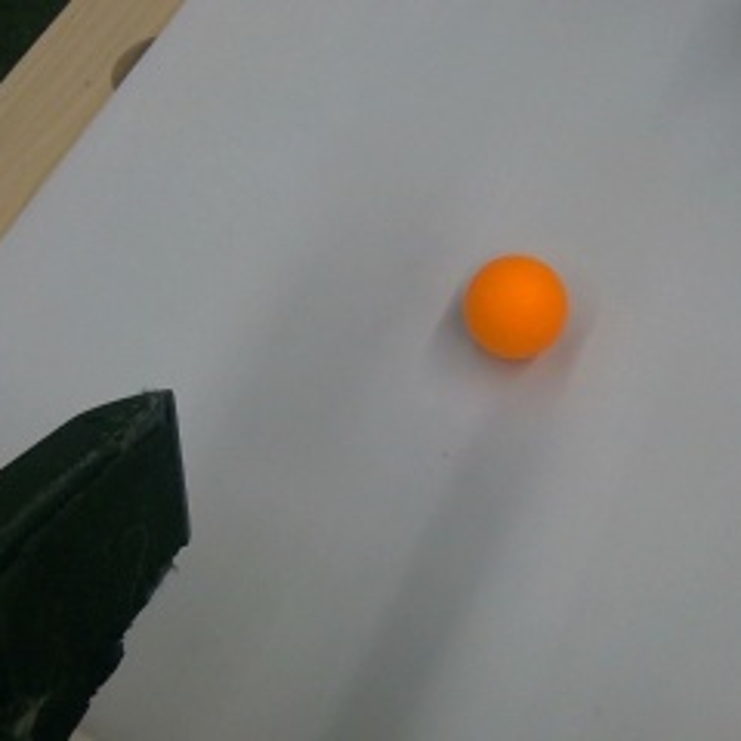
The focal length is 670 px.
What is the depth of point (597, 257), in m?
0.297
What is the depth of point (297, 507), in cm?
27.1
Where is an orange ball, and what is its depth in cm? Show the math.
Position in the image: (517, 301)
Edge pixels: (464, 308), (566, 308)
Span in the image = 566 - 464 = 102 px
Physical span ~ 3.9 cm
Depth = focal length * physical span / span in the image = 670 * 3.9 / 102 = 25.6 cm
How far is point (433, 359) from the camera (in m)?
0.288
